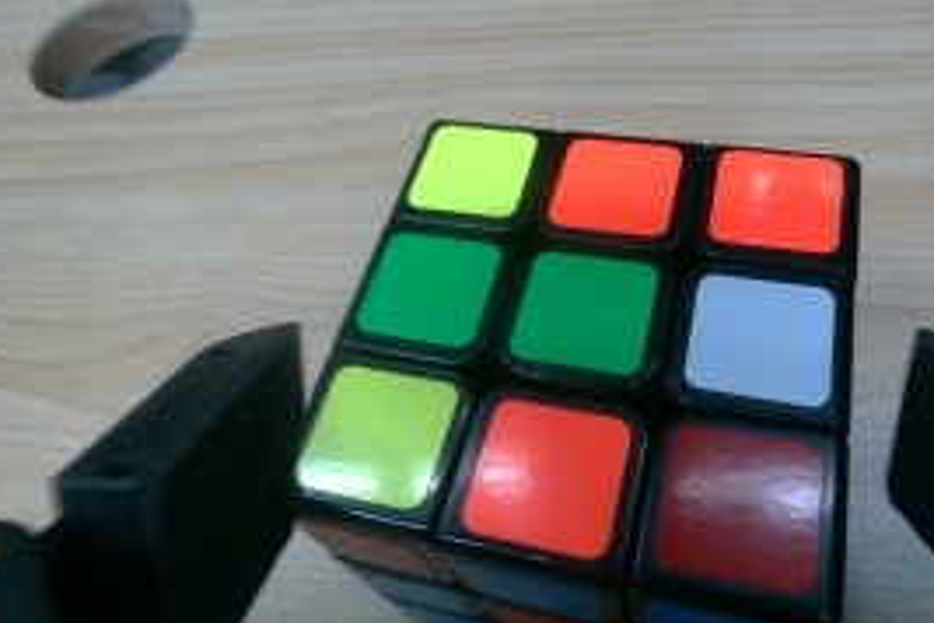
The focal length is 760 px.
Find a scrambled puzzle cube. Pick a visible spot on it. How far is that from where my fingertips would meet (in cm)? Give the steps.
Where the fingertips would meet: at (583, 379), depth ≈ 11.2 cm
Scrambled puzzle cube: at (571, 460), depth ≈ 7.5 cm
Ahead = object depth − fingertip depth = 7.5 − 11.2 = -3.7 cm
Right of the fingertips ≈ -0.4 cm
Down from the fingertips ≈ 0.6 cm
Total distance = √(ahead² + right² + down²) = √((-3.7)² + (-0.4)² + 0.6²) = 3.8 cm
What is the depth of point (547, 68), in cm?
18.9
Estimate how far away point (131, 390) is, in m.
0.155
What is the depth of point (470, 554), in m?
0.074
